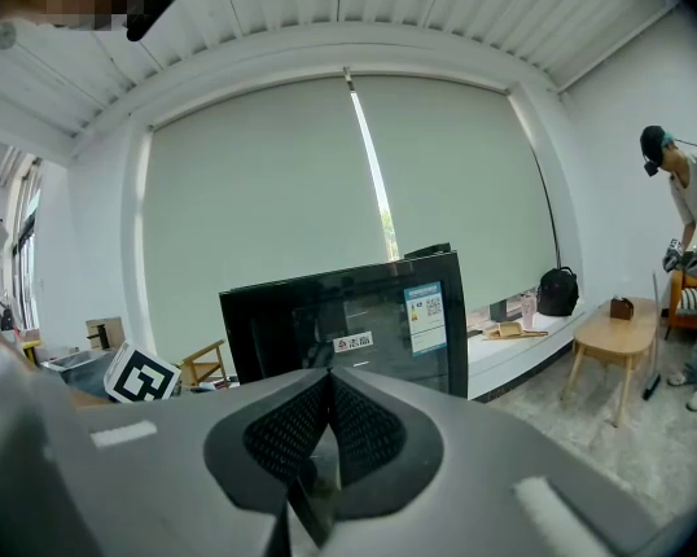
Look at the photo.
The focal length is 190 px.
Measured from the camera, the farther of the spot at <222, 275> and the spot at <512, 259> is the spot at <512, 259>.
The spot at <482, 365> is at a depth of 1.107 m.
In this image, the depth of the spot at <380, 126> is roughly 1.172 m.
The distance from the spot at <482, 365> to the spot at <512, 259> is 0.829 m.
